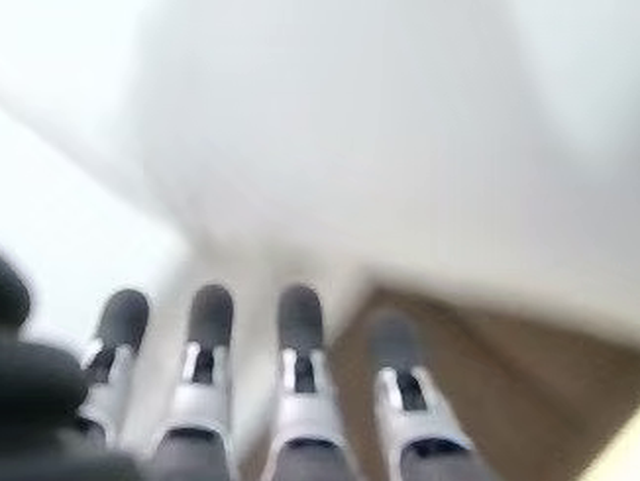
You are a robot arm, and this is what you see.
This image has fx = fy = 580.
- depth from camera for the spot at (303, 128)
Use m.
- About 0.232 m from the camera.
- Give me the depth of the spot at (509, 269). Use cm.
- 25.5 cm from the camera.
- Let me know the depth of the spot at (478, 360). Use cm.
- That's 37.1 cm.
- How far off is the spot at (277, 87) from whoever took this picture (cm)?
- Close to 22.7 cm.
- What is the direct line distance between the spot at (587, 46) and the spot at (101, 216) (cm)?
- Roughly 26.7 cm.
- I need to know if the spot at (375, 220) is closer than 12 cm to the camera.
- no
